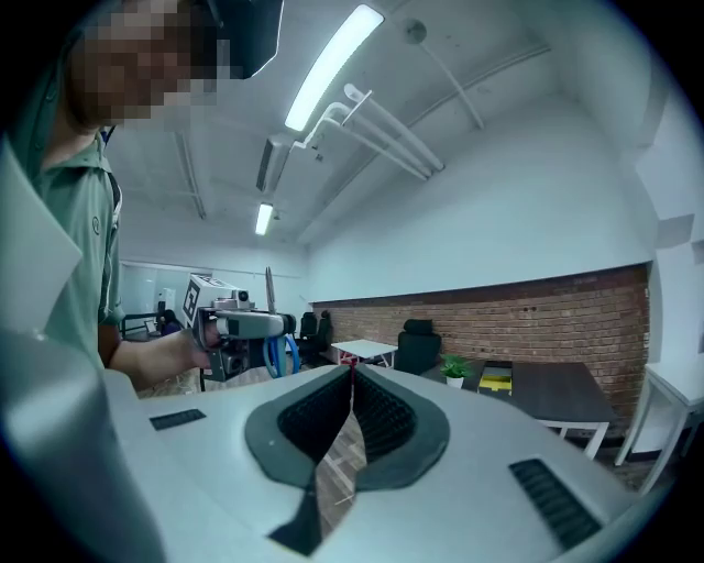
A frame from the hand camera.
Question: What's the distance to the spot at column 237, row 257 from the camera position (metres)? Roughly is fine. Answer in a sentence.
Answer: The distance between the lens and the spot at column 237, row 257 is 3.4 m.

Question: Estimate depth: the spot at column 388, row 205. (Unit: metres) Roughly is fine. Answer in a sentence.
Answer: In camera coordinates, the spot at column 388, row 205 has a depth of 2.1 m.

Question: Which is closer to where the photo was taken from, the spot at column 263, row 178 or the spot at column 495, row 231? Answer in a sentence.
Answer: From the camera's viewpoint, the closer of the spot at column 263, row 178 and the spot at column 495, row 231 is the spot at column 495, row 231.

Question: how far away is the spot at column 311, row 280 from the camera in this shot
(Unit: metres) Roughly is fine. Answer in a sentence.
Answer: The spot at column 311, row 280 appears at a camera distance of 4.0 m.

